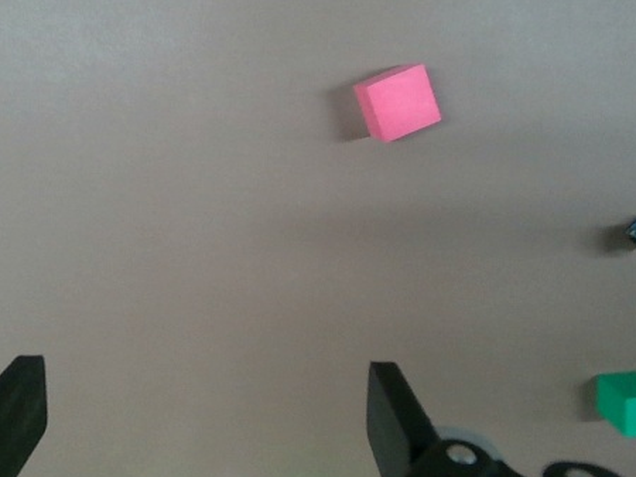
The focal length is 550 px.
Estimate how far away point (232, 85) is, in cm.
58.6
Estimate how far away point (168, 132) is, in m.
0.596
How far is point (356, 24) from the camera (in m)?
0.575
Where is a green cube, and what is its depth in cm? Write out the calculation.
Location: (631, 401)
Opposite edges: (633, 372), (633, 436)
Size in the image = 436 − 372 = 64 px
Physical size ≈ 7.1 cm
Distance from the camera = focal length × physical size / size in the image = 550 × 7.1 / 64 = 61.0 cm
